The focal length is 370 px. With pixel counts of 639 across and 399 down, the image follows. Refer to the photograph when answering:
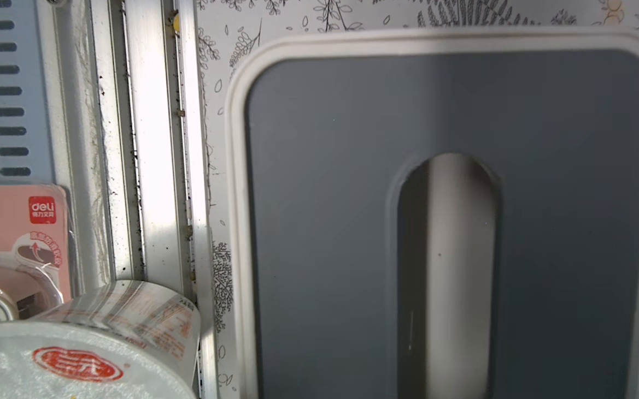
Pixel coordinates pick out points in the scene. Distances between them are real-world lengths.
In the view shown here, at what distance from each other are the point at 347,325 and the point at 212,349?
157 mm

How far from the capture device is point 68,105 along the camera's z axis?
0.22 meters

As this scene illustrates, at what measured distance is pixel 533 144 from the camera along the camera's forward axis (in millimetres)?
101

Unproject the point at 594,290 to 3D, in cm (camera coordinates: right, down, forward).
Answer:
(7.9, 2.4, 10.3)

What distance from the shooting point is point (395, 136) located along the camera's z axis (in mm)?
100

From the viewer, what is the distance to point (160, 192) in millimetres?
221

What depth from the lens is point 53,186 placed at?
8.46 inches

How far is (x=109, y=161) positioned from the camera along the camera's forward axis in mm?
219

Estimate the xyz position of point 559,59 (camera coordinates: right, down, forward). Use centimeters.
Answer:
(6.3, -3.4, 9.8)

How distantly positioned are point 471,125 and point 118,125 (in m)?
0.20

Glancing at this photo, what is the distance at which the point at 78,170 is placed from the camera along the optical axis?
21.8 cm

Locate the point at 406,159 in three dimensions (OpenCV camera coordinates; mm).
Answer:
(24, -10, 101)

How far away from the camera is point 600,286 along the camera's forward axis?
10.3cm

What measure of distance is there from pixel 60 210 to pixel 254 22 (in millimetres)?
153

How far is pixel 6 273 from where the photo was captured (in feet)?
0.68

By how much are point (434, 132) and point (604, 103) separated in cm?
4.6

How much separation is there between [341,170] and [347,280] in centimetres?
2.9

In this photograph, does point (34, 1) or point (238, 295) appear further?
point (34, 1)

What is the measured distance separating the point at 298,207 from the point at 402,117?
0.04 metres

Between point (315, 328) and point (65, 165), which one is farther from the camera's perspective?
point (65, 165)

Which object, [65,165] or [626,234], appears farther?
[65,165]
